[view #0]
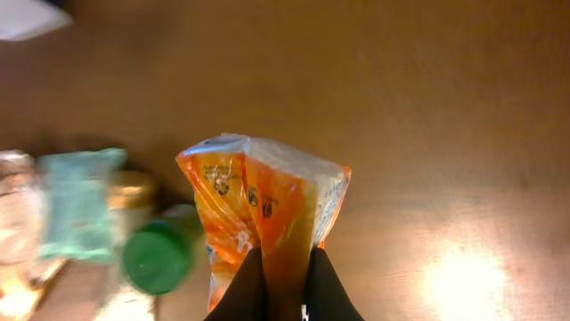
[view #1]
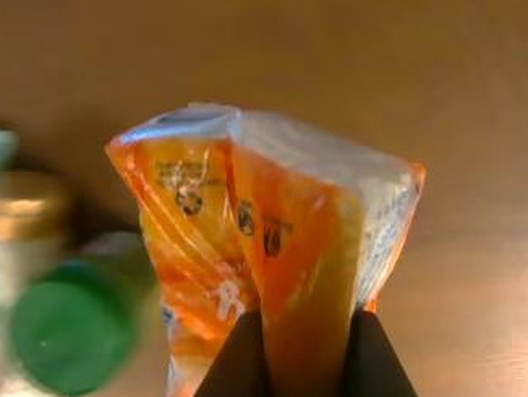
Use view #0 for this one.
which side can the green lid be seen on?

left

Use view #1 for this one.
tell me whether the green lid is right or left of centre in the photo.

left

